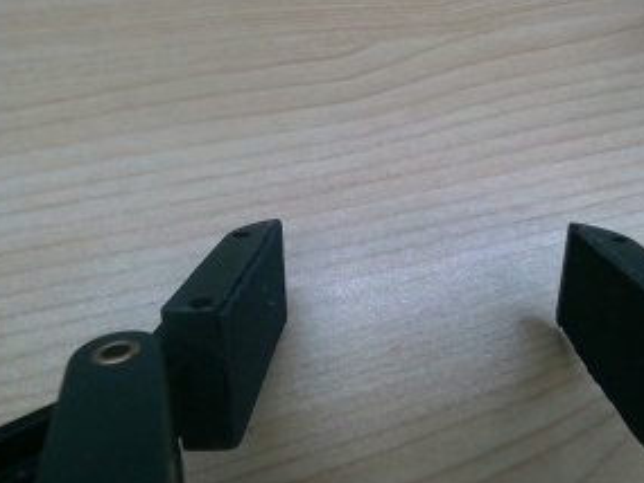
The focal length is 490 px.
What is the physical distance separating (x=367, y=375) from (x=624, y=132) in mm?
102

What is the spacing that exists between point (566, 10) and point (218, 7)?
0.384ft

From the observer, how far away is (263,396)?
104 mm

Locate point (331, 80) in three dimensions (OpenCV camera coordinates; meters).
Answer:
(0.003, -0.048, 0.145)

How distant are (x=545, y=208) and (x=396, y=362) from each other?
0.06m

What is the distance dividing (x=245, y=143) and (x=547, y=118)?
0.283 ft

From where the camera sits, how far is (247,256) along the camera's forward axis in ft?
0.27

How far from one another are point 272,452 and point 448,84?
0.11 meters

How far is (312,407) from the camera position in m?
0.10

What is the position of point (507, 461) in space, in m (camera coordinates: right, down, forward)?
(0.037, 0.044, 0.094)

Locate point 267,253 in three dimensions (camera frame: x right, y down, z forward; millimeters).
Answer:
(-9, 2, 85)

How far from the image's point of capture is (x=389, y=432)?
9.9 centimetres

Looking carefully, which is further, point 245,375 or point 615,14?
point 615,14

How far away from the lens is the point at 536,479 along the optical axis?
92mm

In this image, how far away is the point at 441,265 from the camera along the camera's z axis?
0.12 meters

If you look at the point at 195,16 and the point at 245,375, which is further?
the point at 195,16

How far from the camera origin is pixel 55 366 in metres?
0.11

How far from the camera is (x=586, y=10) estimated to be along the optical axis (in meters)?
0.16

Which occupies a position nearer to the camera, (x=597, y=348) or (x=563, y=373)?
(x=597, y=348)

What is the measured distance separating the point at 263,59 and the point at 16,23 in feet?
0.26

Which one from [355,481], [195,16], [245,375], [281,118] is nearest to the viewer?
[245,375]

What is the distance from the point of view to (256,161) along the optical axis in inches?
5.20

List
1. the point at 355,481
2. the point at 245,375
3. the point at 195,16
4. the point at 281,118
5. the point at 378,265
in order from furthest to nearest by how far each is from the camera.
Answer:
the point at 195,16, the point at 281,118, the point at 378,265, the point at 355,481, the point at 245,375
